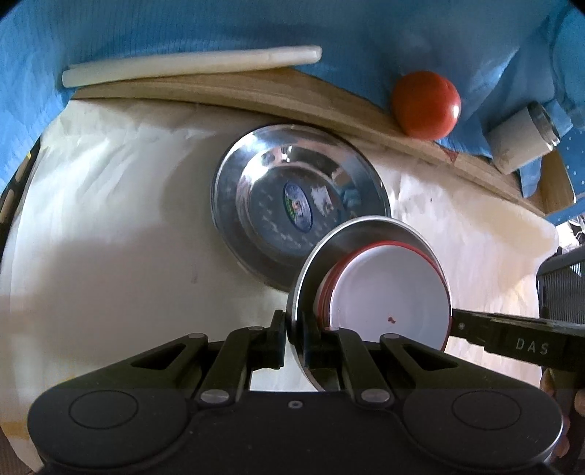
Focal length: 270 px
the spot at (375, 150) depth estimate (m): 0.28
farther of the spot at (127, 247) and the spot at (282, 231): spot at (282, 231)
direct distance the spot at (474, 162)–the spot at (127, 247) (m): 0.37
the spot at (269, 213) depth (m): 0.23
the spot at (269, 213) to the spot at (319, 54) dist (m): 0.16
